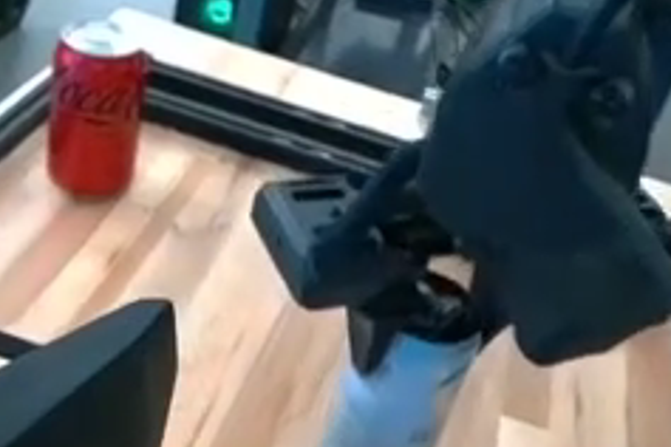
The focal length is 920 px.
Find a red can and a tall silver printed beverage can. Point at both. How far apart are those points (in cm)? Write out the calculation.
Red can: pixel (97, 63), depth ≈ 62.6 cm
Tall silver printed beverage can: pixel (411, 332), depth ≈ 38.0 cm
Gap in the image plane ≈ 25.5 cm
Depth gap = 62.6 - 38.0 = 24.6 cm
Straight-line distance = √(gap in the image plane² + depth gap²) = √(25.5² + 24.6²) = 35.4 cm
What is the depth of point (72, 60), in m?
0.628
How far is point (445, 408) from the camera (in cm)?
41.0
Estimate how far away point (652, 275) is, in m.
0.297
